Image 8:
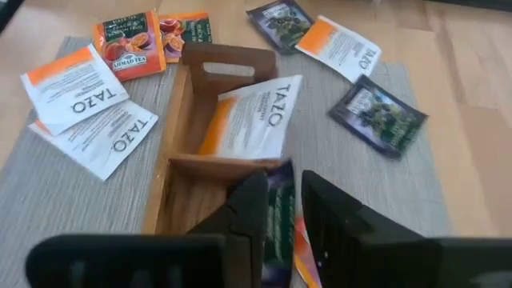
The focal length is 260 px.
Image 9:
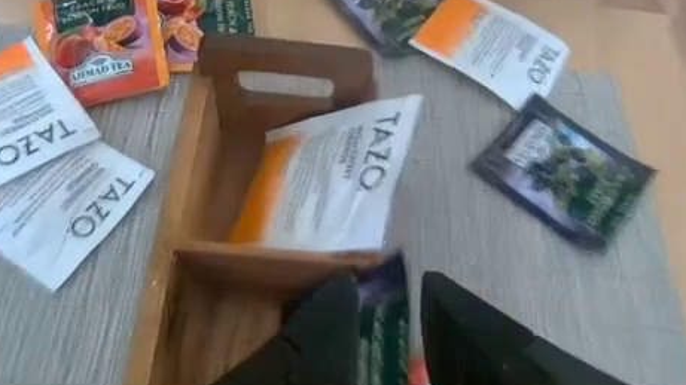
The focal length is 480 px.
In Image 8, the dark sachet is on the right.
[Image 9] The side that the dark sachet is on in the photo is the right.
